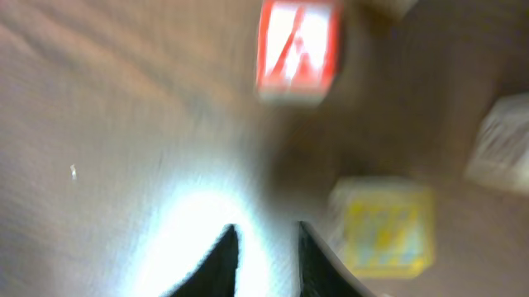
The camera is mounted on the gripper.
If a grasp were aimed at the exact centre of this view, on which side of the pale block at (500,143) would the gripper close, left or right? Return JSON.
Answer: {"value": "left"}
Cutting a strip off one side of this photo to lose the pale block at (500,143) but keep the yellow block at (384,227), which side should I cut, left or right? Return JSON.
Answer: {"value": "right"}
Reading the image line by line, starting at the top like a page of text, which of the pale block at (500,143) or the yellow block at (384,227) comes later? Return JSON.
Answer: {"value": "the yellow block"}
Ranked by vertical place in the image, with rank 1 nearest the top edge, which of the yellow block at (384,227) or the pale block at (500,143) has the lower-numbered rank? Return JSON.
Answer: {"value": "the pale block"}
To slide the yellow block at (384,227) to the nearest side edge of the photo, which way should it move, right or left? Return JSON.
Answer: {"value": "right"}
